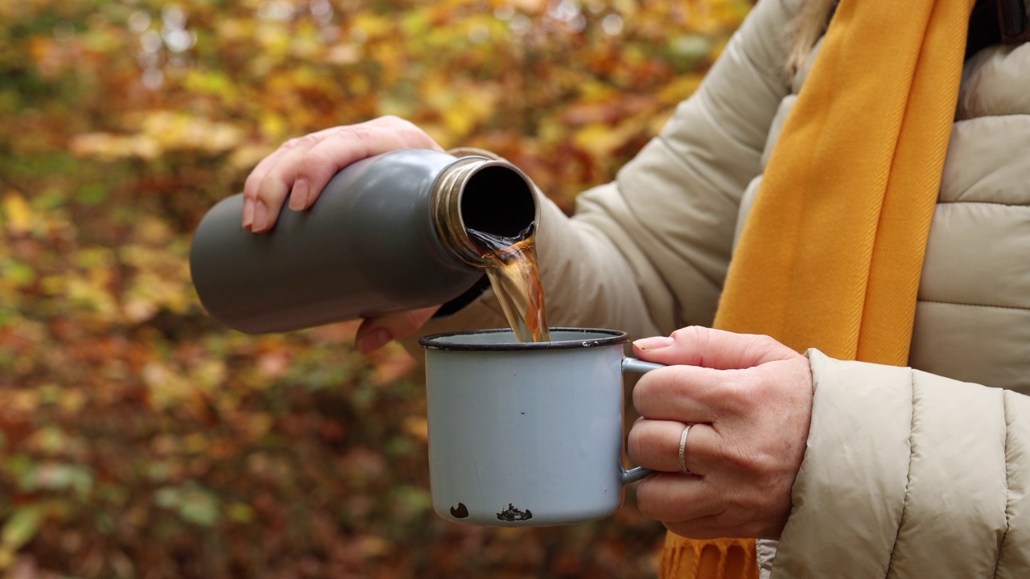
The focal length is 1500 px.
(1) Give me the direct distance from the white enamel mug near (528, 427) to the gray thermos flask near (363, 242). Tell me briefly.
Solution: ~0.138 m
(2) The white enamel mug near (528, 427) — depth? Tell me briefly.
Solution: Looks like 0.581 m.
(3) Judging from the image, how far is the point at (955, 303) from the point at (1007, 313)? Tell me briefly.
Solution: They're about 0.026 m apart.
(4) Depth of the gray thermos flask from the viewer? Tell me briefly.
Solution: That's 0.672 m.
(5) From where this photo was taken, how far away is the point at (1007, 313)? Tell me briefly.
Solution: Depth: 0.656 m.
